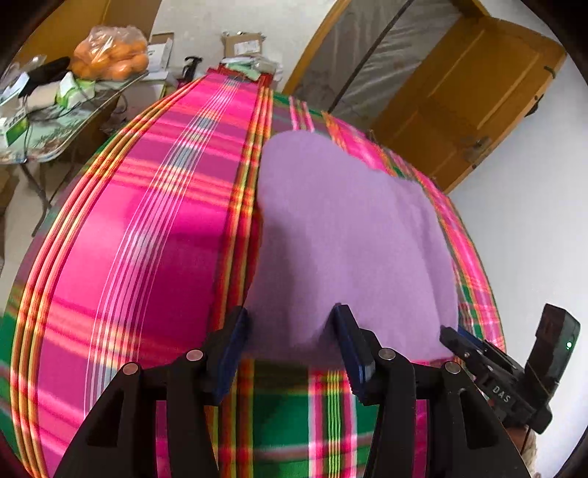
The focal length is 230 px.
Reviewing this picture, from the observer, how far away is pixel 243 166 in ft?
0.73

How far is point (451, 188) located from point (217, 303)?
1222mm

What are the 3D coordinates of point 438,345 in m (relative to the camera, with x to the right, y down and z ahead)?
(0.146, 0.092, 0.178)

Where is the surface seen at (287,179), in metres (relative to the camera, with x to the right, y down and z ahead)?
(-0.005, -0.066, 0.197)

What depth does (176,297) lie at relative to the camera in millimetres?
131

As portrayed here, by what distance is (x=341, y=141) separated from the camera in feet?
1.26

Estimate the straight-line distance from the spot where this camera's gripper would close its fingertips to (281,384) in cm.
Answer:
5.2

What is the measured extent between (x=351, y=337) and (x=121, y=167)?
22.7 centimetres

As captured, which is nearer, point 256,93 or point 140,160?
point 140,160

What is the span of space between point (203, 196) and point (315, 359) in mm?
155

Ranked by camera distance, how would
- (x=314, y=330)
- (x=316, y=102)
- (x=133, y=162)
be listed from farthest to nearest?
(x=316, y=102), (x=133, y=162), (x=314, y=330)

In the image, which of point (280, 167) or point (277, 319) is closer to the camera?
point (277, 319)

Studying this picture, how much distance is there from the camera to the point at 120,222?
13.4 cm

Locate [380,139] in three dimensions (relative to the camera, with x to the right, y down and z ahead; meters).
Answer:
(0.695, -0.899, 1.536)

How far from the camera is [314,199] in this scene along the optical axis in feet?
0.63

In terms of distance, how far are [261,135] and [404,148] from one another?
4.497 feet

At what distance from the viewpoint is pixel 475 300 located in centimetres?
33.2

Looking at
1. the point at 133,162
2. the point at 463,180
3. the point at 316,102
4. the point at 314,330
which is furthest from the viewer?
the point at 316,102

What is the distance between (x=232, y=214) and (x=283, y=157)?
0.08 metres

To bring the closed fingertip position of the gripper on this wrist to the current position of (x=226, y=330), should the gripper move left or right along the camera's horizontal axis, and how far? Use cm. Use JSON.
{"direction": "left", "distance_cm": 2.9}

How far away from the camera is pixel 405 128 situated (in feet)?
4.16

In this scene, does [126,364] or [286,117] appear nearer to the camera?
[126,364]

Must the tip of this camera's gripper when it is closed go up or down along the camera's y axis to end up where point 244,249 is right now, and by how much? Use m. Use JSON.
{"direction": "up", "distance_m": 0.038}

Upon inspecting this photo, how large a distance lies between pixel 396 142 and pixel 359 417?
1659 mm

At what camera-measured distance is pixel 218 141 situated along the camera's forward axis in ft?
0.75

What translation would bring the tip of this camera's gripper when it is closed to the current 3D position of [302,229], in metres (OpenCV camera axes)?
(0.007, -0.052, 0.036)

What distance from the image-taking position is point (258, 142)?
0.26 m
